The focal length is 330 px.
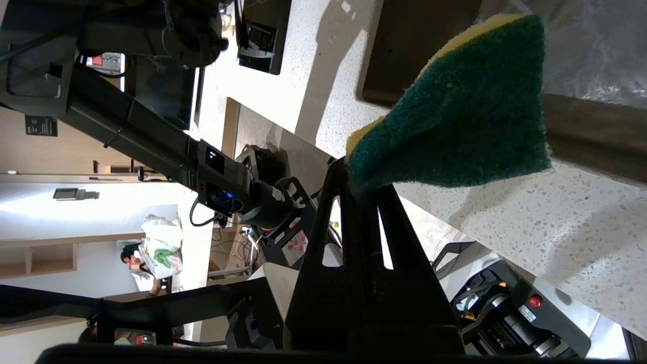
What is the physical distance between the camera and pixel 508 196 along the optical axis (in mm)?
302

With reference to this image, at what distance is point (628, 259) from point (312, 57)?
1.674 feet

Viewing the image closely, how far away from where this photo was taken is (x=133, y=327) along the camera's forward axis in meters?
0.270

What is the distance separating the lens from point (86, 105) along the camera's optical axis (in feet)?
1.324

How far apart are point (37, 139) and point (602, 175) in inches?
137.02

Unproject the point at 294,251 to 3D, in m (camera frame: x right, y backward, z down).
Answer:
(-0.055, -0.640, 0.134)

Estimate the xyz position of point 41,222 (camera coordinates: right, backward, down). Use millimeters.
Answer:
(-2449, -2829, 352)

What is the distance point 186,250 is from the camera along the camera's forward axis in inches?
64.26

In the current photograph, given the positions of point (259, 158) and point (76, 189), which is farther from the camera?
point (76, 189)

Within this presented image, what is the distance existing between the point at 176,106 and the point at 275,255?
983mm

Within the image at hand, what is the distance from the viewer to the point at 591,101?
1.351ft

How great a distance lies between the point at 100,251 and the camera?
4.321 meters

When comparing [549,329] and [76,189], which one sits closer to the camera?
[549,329]

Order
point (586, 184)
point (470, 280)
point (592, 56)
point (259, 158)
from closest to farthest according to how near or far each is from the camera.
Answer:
point (586, 184)
point (592, 56)
point (470, 280)
point (259, 158)

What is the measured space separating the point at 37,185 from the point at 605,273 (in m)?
3.607

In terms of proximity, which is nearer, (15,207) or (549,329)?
(549,329)

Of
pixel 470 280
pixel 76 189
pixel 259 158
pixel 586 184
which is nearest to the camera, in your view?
pixel 586 184

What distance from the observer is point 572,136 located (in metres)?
0.426

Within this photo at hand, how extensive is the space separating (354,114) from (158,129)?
290 mm

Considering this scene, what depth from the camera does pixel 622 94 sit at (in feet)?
1.269

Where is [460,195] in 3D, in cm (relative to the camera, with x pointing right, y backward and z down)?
(14.5, -34.3, 1.4)

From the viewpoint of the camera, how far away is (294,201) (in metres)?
0.682

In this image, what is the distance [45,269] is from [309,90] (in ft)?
16.811
